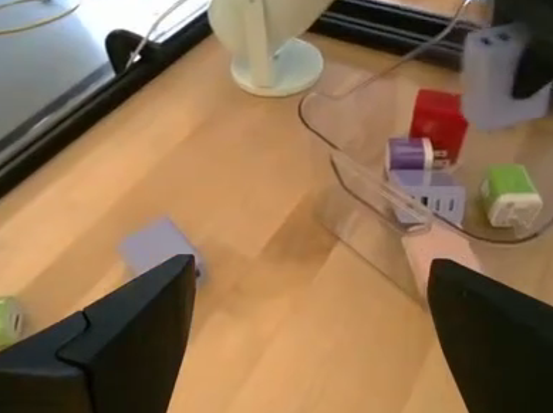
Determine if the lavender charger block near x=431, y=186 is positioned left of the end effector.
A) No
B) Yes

A

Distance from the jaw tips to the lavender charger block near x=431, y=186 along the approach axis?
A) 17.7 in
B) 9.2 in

B

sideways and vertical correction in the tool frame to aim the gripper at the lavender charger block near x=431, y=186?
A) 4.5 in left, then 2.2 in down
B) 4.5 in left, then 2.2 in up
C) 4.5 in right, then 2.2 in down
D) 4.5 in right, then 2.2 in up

C

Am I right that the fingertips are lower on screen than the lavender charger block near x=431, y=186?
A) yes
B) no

A

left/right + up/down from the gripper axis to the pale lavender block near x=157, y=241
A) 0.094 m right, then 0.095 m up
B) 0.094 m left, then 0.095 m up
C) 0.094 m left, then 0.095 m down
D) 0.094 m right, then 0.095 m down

C

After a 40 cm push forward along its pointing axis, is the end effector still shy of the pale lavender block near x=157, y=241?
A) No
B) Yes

A

